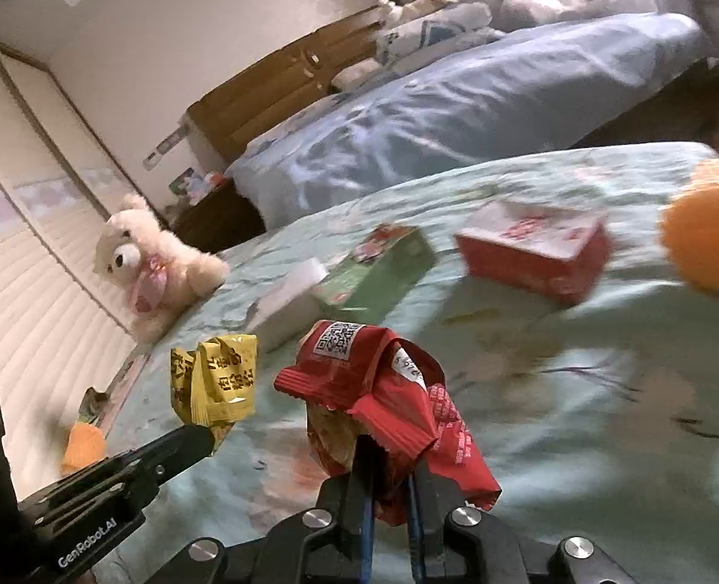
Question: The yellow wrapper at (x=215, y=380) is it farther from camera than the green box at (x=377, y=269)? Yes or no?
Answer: No

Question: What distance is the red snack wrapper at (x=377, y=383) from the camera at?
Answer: About 4.2 inches

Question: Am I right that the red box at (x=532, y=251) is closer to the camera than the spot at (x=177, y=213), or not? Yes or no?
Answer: Yes

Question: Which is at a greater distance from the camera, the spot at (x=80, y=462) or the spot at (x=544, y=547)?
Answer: The spot at (x=80, y=462)

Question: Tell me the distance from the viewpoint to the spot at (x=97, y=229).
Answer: About 50.8 inches

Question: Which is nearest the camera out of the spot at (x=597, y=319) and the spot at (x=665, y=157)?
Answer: The spot at (x=597, y=319)

